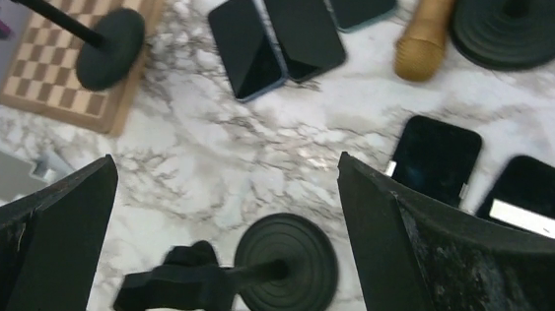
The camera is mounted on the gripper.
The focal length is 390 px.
Depth-wise, which is further back, the golden-brown microphone or the black phone near <253, 65>? -> The black phone.
